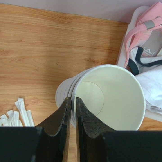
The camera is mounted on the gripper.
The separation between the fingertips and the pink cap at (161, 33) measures 38 cm.
